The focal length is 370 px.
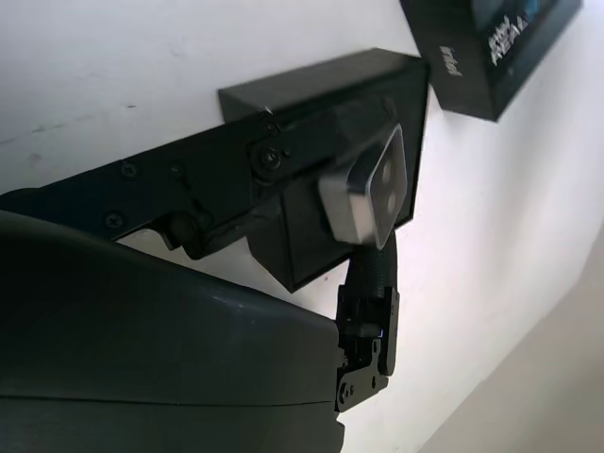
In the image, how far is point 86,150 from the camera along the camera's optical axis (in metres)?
0.130

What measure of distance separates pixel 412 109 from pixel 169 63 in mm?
104

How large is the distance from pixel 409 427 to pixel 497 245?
27.0 centimetres

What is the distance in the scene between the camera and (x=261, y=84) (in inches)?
5.89

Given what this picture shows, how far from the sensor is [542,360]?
34.07 inches

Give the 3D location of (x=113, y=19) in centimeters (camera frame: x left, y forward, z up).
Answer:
(6.4, 11.9, 6.8)

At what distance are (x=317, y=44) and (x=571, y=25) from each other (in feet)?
0.886

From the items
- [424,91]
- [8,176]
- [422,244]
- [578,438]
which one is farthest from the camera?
[578,438]

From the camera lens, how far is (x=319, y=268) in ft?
0.588

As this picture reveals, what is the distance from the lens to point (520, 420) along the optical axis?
0.815m

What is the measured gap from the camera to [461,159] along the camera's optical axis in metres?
0.291

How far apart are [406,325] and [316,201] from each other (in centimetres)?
23.9

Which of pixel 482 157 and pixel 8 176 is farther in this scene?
pixel 482 157

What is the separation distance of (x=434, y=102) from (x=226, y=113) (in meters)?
0.150

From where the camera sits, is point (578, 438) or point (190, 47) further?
point (578, 438)

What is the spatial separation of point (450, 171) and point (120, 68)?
23.9cm

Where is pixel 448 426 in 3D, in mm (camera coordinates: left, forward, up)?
(-235, 623, -336)

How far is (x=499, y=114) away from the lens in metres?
0.217

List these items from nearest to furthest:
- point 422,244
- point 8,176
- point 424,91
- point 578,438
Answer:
point 8,176 < point 424,91 < point 422,244 < point 578,438

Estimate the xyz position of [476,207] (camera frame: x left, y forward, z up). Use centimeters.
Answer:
(-15.3, 34.0, 1.9)

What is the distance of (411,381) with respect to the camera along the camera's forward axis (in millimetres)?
425

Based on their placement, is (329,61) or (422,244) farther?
(422,244)

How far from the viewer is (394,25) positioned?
7.49 inches
